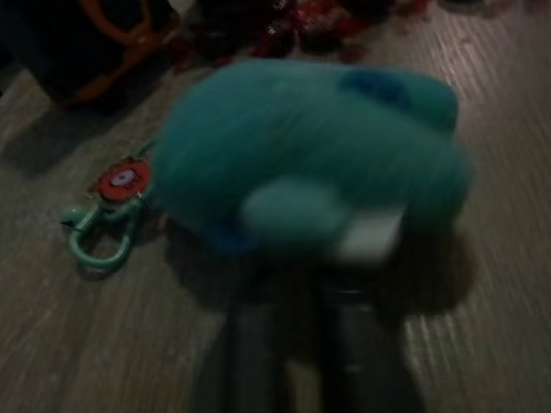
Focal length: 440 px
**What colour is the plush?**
Teal

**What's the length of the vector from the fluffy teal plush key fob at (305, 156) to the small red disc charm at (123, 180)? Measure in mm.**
approximately 95 mm

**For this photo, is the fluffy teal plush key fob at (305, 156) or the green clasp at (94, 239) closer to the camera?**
the fluffy teal plush key fob

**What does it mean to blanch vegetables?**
Boil briefly, then chill in ice water

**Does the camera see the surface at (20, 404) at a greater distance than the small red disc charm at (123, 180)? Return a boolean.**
false

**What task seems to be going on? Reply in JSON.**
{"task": "picking up a plush keychain"}

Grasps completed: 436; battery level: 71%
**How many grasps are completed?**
436 grasps have been completed.

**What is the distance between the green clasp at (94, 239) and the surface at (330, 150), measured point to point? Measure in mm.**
approximately 106 mm

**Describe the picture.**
A dim, blurry view shows a soft toy keychain with a clasp and a round charm lying on a wood-grain surface in front of dark gripper fingers, with dark and red items behind it.

